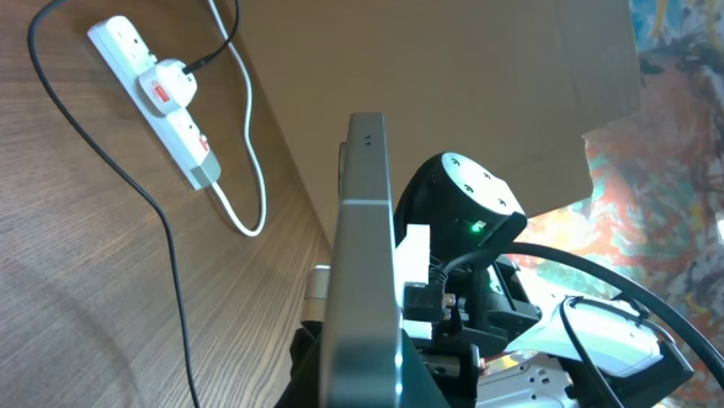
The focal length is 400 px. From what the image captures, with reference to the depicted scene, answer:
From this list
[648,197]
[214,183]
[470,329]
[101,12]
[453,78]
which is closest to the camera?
[470,329]

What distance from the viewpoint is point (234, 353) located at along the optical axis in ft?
1.526

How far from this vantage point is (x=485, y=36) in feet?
2.756

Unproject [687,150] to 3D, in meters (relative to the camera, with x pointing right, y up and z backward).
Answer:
(1.943, 0.316, -2.368)

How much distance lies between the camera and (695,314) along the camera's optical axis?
2695 millimetres

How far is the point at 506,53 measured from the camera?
0.851 meters

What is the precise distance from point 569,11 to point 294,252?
0.741m

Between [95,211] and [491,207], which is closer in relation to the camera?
[491,207]

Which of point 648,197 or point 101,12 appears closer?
point 101,12

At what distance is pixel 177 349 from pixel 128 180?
171 millimetres

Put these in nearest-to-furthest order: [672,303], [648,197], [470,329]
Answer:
[470,329] < [648,197] < [672,303]

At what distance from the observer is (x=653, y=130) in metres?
2.338

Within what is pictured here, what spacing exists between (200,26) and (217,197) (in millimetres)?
330

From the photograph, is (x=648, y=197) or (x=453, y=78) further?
(x=648, y=197)

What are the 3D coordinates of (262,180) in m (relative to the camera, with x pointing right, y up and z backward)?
(-0.175, 0.041, -0.705)

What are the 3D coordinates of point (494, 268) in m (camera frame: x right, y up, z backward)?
(0.103, -0.050, -0.312)

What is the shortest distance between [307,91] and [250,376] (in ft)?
2.026

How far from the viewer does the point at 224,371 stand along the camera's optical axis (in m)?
0.436

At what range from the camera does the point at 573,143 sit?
36.31 inches

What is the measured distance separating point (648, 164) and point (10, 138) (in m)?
2.905

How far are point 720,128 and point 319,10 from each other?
8.682 ft

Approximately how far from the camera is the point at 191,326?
16.02 inches

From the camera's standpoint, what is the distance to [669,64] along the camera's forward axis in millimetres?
2231
